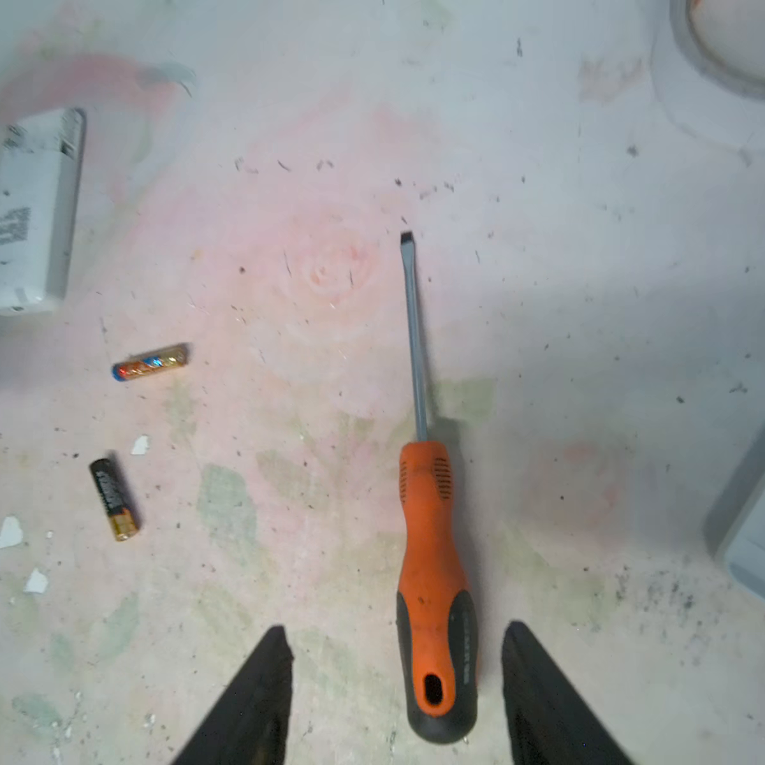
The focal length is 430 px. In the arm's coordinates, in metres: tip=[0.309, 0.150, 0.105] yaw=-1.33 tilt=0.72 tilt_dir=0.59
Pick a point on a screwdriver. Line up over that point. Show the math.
Screwdriver: at (433, 563)
Going straight down, the gripper lands at: (440, 586)
Error right in the image ~ -0.002 m
Error up in the image ~ 0.007 m
Image right, in the arm's axes = (cos(yaw), sin(yaw)) = (cos(-1.33), sin(-1.33)) = (0.238, -0.971)
Image up, in the arm's axes = (-sin(yaw), cos(yaw)) = (0.971, 0.238)
Move = error right * image right + error up * image up = -0.002 * (0.238, -0.971) + 0.007 * (0.971, 0.238) = (0.006, 0.004) m
Goal = tip + move = (0.309, 0.150) + (0.006, 0.004) = (0.315, 0.154) m
Distance to move = sqrt(0.006**2 + 0.004**2) = 0.007 m
Lined up to begin with (within 0.02 m)? 0.007 < 0.02, so yes
